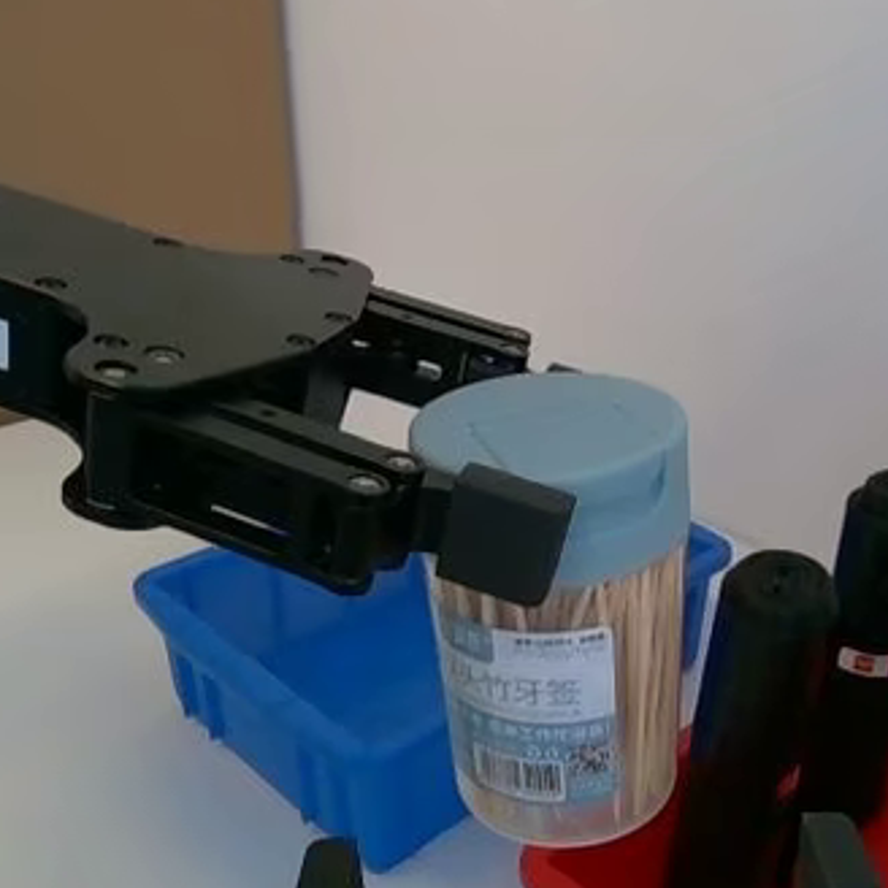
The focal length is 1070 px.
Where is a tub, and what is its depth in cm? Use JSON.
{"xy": [561, 618], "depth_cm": 18.0}
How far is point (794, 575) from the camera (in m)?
0.34
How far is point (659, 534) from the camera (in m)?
0.18
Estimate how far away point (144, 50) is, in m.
0.77
